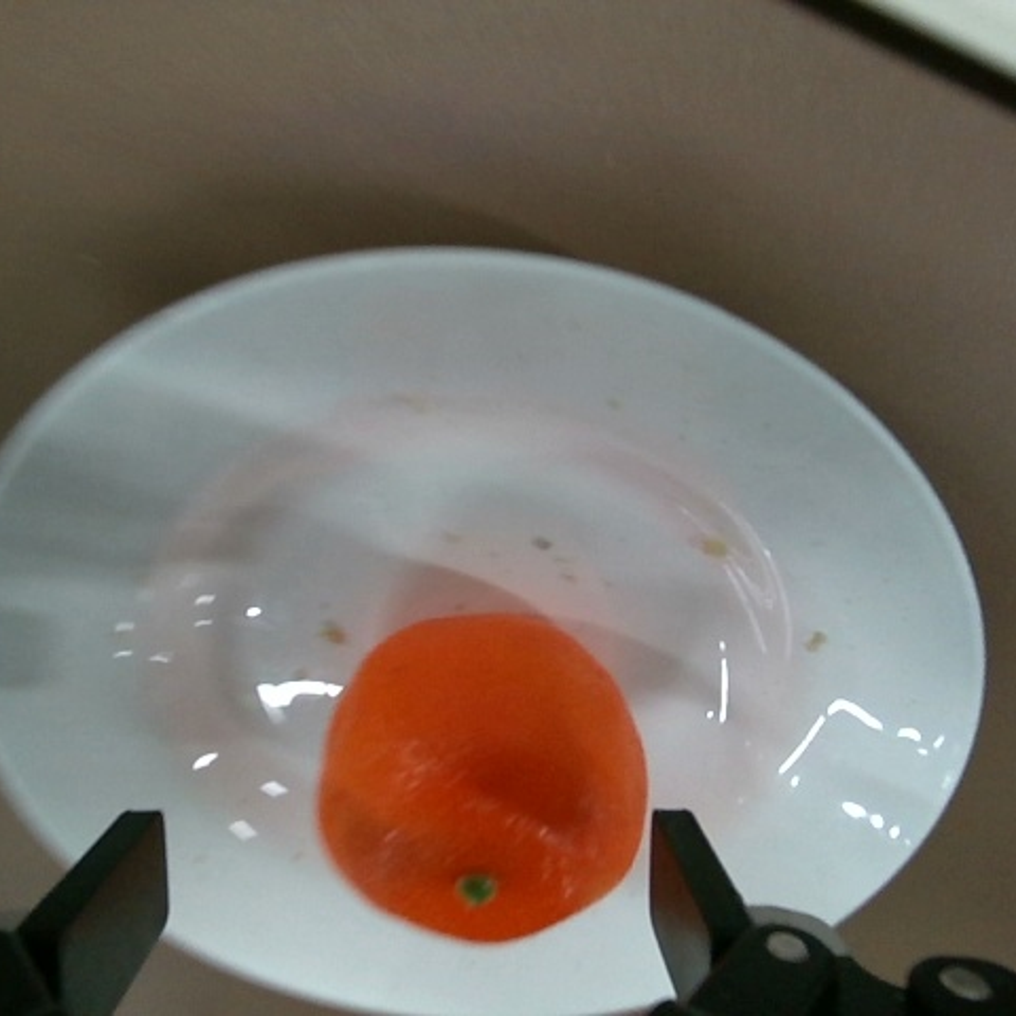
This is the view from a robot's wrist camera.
Q: Can you tell how far the plate @ (77,487) is from the camera?
1: 0.290 metres
2: 0.066 metres
3: 0.108 metres
4: 0.177 metres
A: 4
Q: How much jaw opening does the orange @ (481,773) require?
1: 0.163 metres
2: 0.787 metres
3: 0.358 metres
4: 0.074 metres
A: 4
Q: Tell me the distance from the viewpoint to the orange @ (481,773).
1: 0.292 metres
2: 0.167 metres
A: 2
Q: Estimate the true distance between the plate @ (77,487) and the orange @ (481,773).
1: 0.106 metres
2: 0.182 metres
A: 1
